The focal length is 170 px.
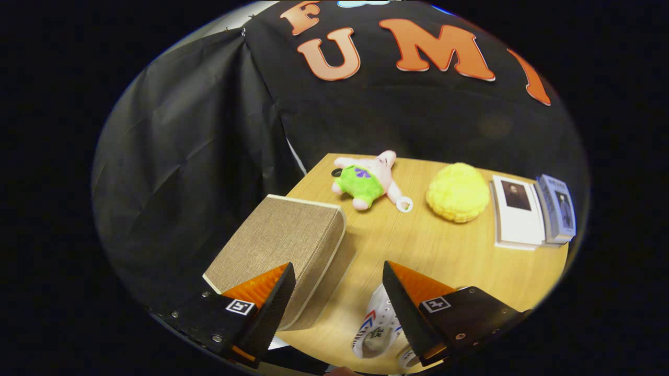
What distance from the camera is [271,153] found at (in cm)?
84.5

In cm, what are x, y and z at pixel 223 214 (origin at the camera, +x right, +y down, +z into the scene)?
(-56.5, 10.9, 70.1)

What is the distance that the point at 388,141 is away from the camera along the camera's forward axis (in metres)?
0.693

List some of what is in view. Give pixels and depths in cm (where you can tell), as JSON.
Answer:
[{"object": "smaller blue-grey book", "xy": [558, 209]}, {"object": "white shoe", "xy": [377, 326]}, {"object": "pink plush toy", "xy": [366, 180], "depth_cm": 45.8}, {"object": "storage box", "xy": [282, 245], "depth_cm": 26.0}, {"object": "small white ring", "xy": [404, 204]}, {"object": "white book", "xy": [517, 213]}]

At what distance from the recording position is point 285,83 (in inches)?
26.38

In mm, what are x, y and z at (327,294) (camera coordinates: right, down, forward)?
(-26, 255, 321)

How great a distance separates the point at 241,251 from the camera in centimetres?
26.2

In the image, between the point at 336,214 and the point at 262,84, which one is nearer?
the point at 336,214

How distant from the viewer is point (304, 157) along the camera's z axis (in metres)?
1.013

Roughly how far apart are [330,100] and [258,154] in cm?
47.4

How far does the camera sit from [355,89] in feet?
1.874

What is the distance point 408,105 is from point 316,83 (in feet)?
1.390

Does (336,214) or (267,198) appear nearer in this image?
(336,214)

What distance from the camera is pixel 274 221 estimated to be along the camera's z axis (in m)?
0.308

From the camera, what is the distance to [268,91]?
0.732 m

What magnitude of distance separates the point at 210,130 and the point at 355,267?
2.820 feet

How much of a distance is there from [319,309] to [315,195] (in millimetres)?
433

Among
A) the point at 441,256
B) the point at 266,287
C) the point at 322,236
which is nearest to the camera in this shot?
the point at 266,287
